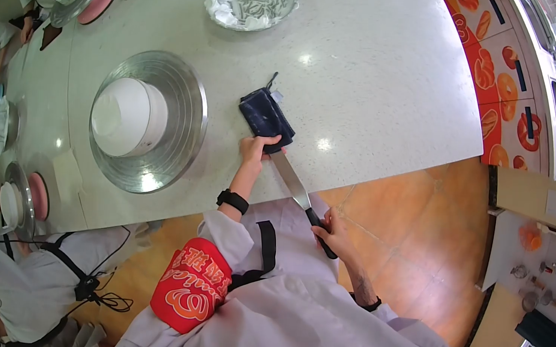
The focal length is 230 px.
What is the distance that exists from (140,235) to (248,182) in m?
0.847

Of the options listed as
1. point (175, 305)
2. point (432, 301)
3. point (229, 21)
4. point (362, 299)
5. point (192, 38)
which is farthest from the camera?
point (432, 301)

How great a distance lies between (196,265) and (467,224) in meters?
2.178

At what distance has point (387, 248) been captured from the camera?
4.827 feet

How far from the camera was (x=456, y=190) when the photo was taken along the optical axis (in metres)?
1.435

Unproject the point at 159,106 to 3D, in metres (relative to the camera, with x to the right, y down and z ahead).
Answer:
(-0.214, -0.122, 0.368)

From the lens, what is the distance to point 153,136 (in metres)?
0.369

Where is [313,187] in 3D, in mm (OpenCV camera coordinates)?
(87, 34, 563)

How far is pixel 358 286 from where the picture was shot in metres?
0.394

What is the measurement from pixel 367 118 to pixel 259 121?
0.275 meters

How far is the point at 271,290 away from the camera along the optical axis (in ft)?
0.922

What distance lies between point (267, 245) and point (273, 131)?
253mm

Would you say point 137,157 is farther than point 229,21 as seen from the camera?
No

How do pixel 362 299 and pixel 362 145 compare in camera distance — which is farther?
pixel 362 145

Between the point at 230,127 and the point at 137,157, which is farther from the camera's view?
the point at 230,127

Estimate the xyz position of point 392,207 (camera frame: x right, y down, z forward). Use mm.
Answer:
(784, 227, 1429)

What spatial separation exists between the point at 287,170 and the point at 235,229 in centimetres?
20.8

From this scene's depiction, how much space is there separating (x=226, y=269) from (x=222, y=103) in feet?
1.267

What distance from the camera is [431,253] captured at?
58.27 inches

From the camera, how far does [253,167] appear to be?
0.456 meters

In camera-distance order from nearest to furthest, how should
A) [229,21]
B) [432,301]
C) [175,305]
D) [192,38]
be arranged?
1. [175,305]
2. [229,21]
3. [192,38]
4. [432,301]

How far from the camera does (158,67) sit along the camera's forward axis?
38.7 cm

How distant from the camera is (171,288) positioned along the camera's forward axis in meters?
0.254
